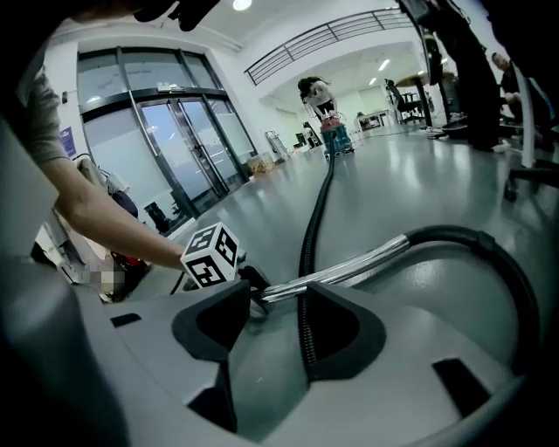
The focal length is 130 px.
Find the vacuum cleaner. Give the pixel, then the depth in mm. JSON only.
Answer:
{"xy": [336, 137], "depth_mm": 1314}

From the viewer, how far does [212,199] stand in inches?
98.10

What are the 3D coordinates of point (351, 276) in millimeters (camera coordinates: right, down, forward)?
(172, 131, 262)

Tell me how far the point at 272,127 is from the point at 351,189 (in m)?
4.710

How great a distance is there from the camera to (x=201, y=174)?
2.315 meters

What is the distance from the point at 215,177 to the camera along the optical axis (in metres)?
2.552

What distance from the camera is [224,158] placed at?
9.118 feet

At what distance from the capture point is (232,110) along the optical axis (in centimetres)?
310.6

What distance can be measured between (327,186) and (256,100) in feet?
15.748

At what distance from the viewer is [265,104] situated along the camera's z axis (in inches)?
157.99

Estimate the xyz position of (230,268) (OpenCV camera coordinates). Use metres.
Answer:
(-0.079, 0.086, 0.214)

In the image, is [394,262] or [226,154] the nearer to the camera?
[394,262]

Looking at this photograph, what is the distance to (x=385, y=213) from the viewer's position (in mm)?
369

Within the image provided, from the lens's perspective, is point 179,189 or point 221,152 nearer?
point 179,189

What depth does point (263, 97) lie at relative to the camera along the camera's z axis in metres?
3.587

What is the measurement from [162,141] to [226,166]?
1.445 m

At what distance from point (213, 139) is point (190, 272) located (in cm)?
327.9

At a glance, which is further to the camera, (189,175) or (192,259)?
(189,175)
